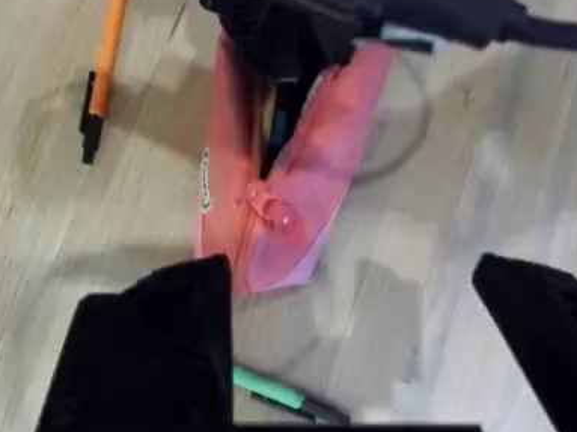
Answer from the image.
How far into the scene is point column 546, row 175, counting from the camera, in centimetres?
40.8
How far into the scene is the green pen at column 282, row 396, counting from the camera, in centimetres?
34.8
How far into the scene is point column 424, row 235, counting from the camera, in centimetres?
38.8
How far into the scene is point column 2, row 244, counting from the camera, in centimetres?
34.4
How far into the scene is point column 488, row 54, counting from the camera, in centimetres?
41.6
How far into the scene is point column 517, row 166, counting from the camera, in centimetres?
40.6
